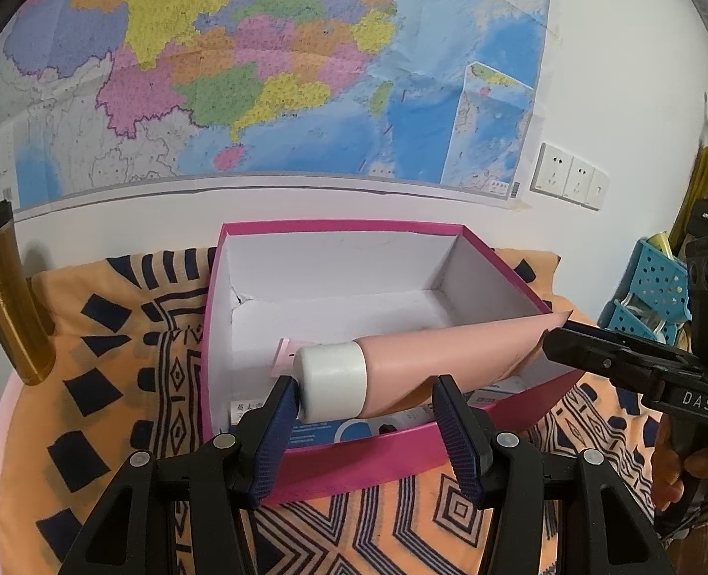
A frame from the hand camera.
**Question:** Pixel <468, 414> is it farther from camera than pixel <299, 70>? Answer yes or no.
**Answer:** no

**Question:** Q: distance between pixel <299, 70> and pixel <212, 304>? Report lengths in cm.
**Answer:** 26.5 cm

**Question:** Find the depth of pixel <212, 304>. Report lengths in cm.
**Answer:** 20.6 cm

